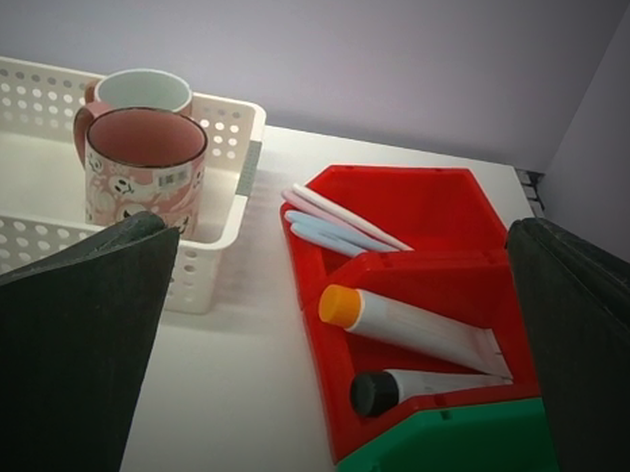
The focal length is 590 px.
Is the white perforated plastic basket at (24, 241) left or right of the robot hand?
left

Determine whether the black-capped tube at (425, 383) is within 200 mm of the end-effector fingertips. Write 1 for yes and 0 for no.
0

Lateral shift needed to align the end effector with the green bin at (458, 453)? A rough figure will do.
right 70 mm

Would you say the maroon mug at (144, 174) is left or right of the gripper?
left

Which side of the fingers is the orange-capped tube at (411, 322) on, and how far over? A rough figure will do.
right 47 mm

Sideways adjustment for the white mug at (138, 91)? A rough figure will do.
left 188 mm

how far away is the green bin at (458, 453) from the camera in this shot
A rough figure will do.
approximately 357 mm

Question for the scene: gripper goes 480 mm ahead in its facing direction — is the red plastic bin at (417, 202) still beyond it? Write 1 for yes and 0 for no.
0

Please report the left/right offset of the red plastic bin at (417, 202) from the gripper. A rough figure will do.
right 66 mm

